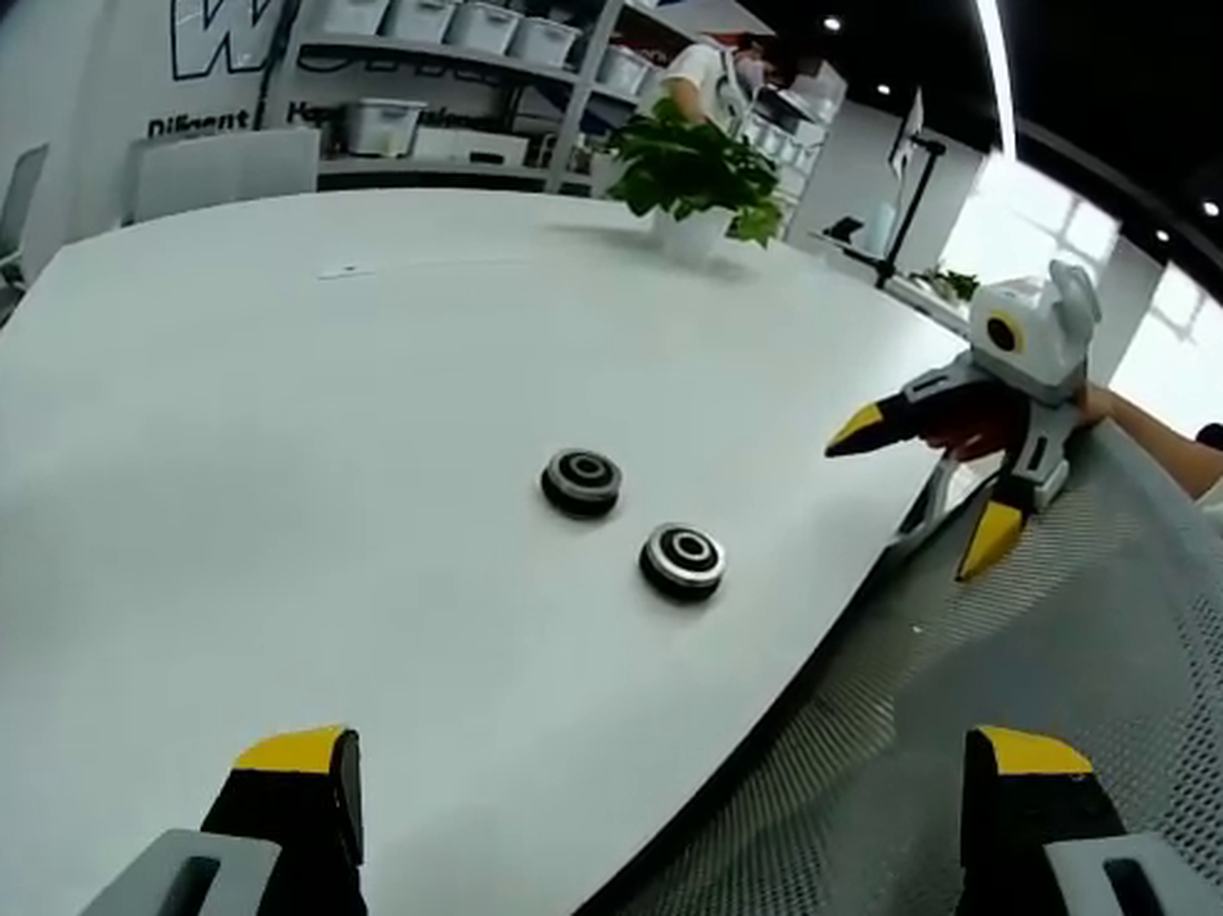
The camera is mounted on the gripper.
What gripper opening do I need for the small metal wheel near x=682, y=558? It measures about 41mm.
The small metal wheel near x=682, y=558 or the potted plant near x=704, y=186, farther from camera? The potted plant, I'd say.
